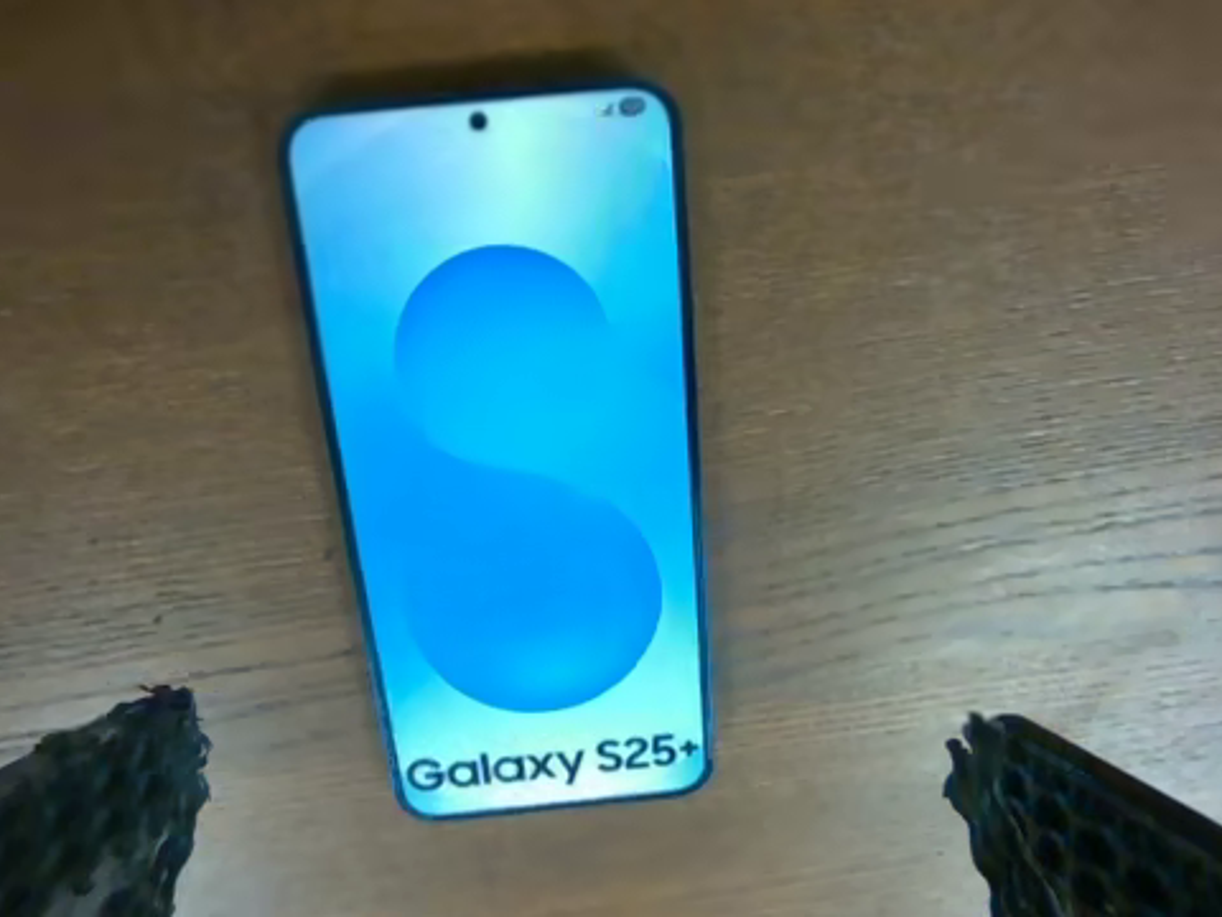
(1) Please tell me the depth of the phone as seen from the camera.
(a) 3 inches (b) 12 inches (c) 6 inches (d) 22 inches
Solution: c
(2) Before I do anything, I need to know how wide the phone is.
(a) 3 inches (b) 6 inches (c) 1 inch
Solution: a
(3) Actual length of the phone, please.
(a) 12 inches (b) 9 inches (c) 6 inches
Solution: c
